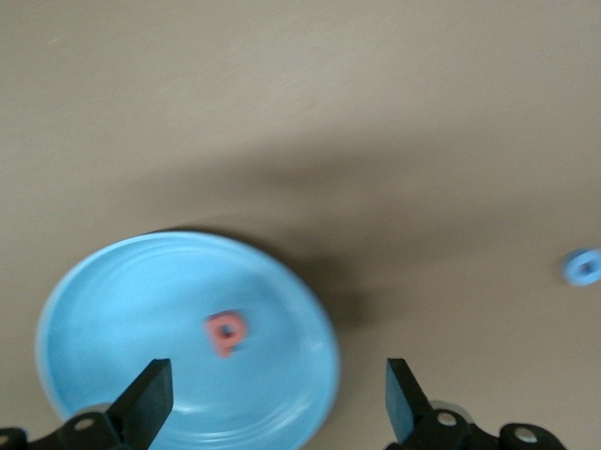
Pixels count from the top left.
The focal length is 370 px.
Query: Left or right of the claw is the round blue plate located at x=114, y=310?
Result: Left
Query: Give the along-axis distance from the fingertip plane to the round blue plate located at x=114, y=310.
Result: About 89 mm
